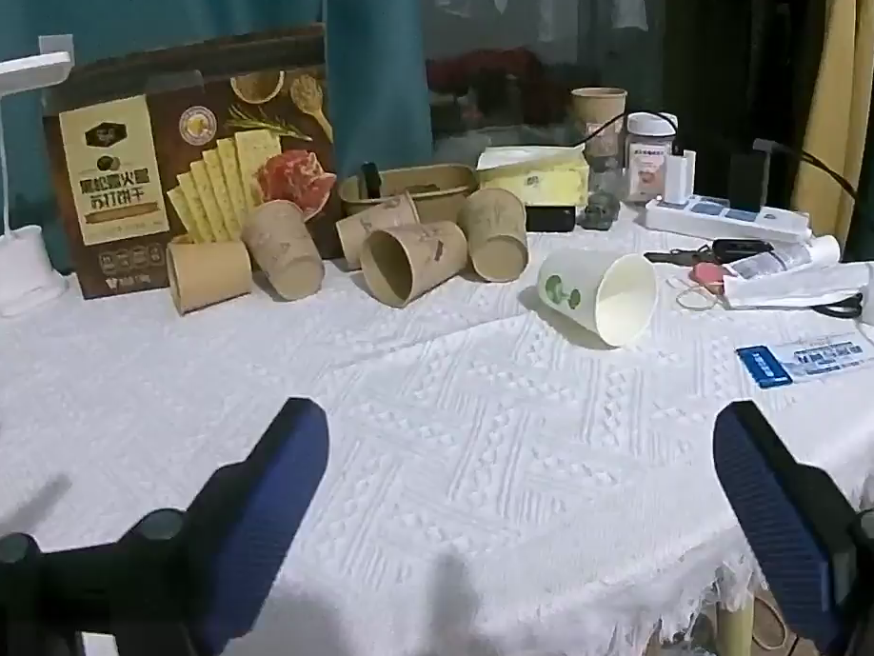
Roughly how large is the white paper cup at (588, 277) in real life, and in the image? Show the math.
Real span ~ 9.8 cm
Edge pixels: (552, 255), (651, 316)
Apparent span = sqrt((651 - 552)**2 + (316 - 255)**2) = 116 px
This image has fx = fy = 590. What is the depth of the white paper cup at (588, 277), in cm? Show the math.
Distance from the camera = focal length * real span / apparent span = 590 * 9.8 / 116 = 49.8 cm
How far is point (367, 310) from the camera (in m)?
0.53
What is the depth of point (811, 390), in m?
0.38
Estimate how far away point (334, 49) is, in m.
0.66
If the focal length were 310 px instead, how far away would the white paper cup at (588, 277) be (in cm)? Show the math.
Distance from the camera = focal length * real span / apparent span = 310 * 9.8 / 116 = 26.2 cm
